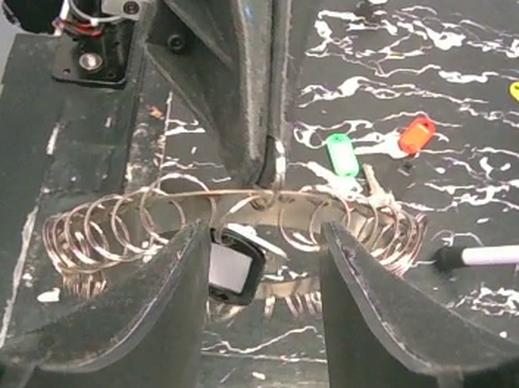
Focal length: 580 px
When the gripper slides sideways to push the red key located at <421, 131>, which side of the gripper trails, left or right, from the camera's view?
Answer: left
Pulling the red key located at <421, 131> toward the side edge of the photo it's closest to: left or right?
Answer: right
